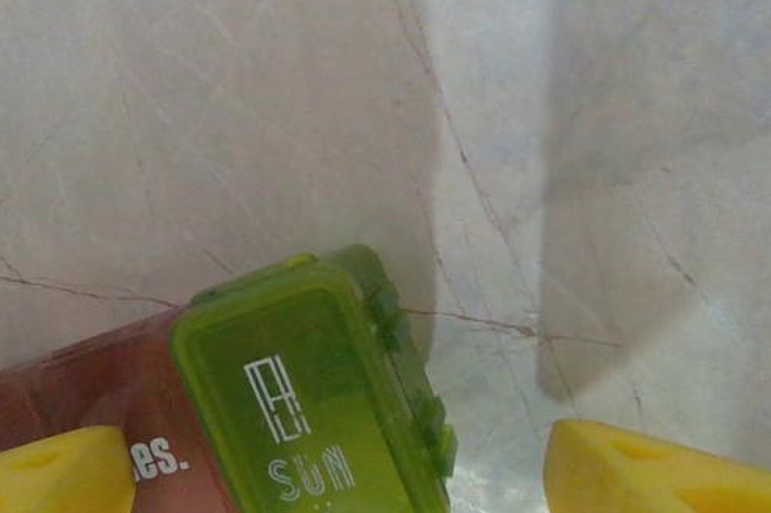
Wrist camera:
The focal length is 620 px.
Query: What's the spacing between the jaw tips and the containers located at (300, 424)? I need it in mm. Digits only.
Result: 15
